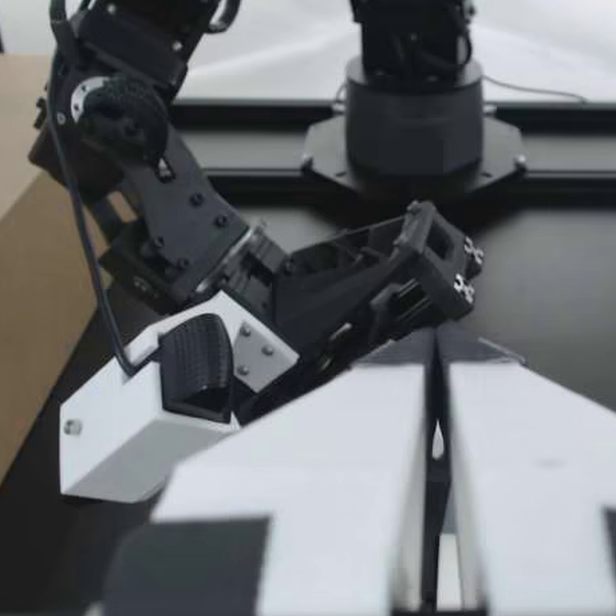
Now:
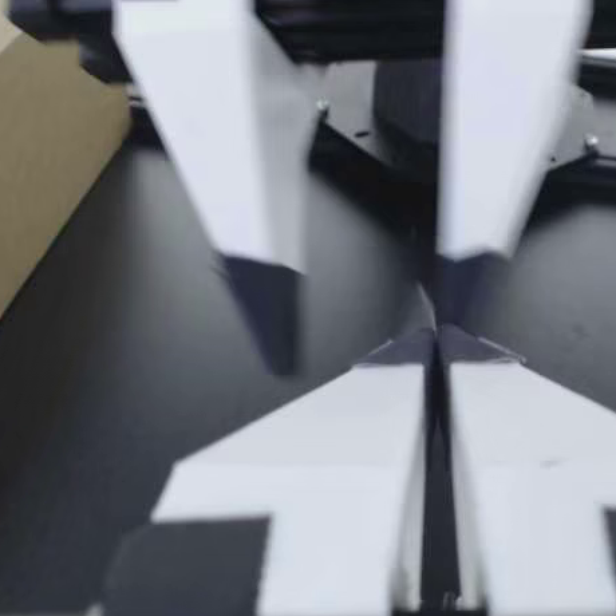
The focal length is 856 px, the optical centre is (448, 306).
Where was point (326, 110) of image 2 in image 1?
[310, 160]
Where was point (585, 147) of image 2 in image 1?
[515, 165]
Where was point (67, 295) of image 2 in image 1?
[131, 307]
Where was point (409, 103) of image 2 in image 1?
[373, 146]
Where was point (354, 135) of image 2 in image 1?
[335, 175]
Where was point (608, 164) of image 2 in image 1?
[537, 176]
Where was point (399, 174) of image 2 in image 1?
[372, 199]
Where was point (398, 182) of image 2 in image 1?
[372, 207]
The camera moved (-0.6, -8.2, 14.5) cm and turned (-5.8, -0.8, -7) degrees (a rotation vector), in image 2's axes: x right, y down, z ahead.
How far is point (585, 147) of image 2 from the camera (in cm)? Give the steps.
In image 1: (515, 165)
Lens distortion: small
Without the rotation = (515, 165) rotated by (5.8, 0.8, 7) degrees = (551, 84)
Parallax in y = 84 − 147 = -63 px
Pixels from centre = 84 − 306 = -222 px
Depth = (focal length × move down − pixels from centre × move ahead) / parallax = (856 × (-8.2) − (-222) × 14.5) / (-63) = (-7019.2 − (-3219)) / (-63) = -3800.2 / (-63) = 60.3 cm
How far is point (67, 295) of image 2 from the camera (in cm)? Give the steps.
In image 1: (131, 307)
Lens distortion: small
Without the rotation = (131, 307) rotated by (5.8, 0.8, 7) degrees = (150, 182)
Parallax in y = 182 − 295 = -113 px
Pixels from centre = 182 − 306 = -124 px
Depth = (focal length × move down − pixels from centre × move ahead) / parallax = (856 × (-8.2) − (-124) × 14.5) / (-113) = (-7019.2 − (-1798)) / (-113) = -5221.2 / (-113) = 46.2 cm
